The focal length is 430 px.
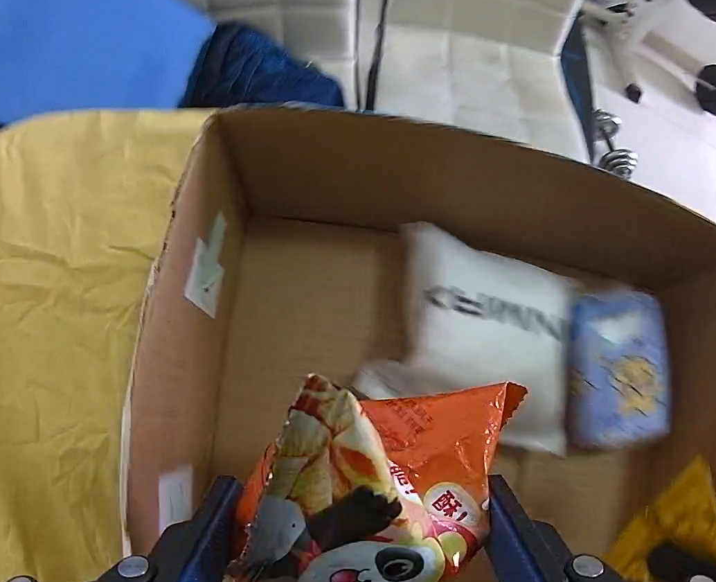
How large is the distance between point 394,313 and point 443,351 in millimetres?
61

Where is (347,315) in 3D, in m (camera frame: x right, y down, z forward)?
(-0.006, 0.015, 0.260)

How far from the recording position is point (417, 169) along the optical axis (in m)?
0.210

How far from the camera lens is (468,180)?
0.212 m

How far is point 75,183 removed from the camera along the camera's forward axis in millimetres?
285

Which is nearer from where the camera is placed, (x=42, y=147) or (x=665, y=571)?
(x=665, y=571)

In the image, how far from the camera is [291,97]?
0.641m

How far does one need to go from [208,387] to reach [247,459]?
0.050 meters

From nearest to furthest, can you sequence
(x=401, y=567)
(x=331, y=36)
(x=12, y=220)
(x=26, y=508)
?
(x=401, y=567)
(x=26, y=508)
(x=12, y=220)
(x=331, y=36)

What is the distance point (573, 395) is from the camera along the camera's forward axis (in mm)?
236

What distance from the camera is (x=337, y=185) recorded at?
23.2cm

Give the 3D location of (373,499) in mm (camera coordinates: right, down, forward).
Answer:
(3, 39, 74)

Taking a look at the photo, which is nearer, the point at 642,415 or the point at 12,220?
the point at 642,415

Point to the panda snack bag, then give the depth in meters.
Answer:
(355, 515), 0.074 meters

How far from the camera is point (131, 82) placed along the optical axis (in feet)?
1.591

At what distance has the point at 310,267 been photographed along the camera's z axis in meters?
0.266

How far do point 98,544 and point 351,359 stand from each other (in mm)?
214

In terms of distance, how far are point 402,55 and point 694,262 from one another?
27.88 inches
